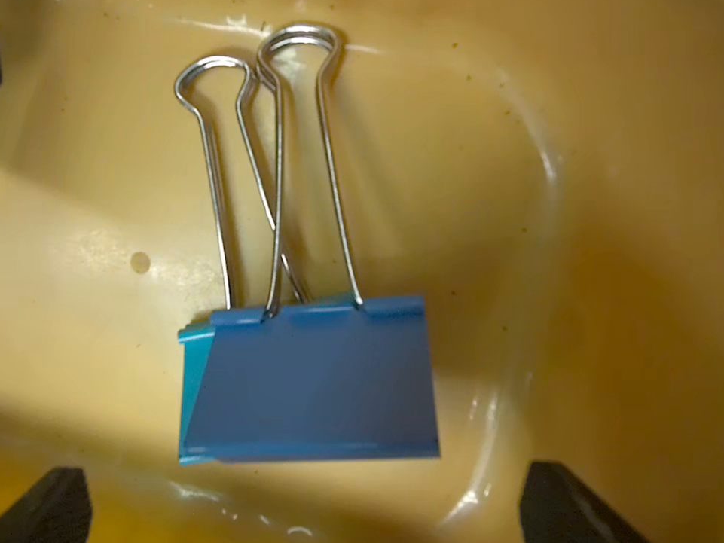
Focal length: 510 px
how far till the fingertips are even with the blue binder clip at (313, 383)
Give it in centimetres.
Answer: 3
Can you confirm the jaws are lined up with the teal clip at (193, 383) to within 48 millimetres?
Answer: yes
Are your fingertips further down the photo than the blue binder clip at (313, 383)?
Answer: yes
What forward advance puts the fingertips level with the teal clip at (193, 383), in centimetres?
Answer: 4
